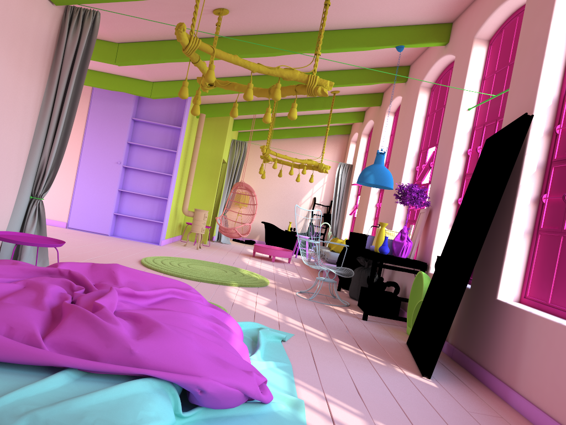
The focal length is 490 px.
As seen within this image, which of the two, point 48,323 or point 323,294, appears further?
point 323,294

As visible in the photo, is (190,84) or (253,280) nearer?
(253,280)

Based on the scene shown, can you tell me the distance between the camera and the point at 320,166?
10397 millimetres

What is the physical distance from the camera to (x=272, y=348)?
389 centimetres

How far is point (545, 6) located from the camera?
4.27 metres

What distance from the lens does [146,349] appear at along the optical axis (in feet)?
7.26

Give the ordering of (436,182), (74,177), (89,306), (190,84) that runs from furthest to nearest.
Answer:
(74,177), (190,84), (436,182), (89,306)

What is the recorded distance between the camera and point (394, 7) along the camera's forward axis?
242 inches

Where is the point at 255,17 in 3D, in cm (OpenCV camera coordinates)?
(-35, -251, 615)

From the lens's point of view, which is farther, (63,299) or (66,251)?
(66,251)

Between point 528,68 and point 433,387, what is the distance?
2888 millimetres

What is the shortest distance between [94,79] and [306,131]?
741 cm

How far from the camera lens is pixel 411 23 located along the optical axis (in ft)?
22.1

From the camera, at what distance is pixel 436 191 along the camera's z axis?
6.16 meters

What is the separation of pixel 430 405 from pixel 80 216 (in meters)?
8.02

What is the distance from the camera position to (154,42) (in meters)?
6.70

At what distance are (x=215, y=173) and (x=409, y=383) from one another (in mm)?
8777

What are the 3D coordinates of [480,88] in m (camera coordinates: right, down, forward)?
(2.38, -1.56, 5.91)

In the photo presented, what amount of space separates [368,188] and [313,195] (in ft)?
15.2

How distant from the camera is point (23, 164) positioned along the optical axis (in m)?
4.82

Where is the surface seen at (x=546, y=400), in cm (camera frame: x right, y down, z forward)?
(174, 120, 324)

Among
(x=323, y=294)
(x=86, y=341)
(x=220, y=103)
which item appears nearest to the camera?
(x=86, y=341)

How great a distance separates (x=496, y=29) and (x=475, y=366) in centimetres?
387
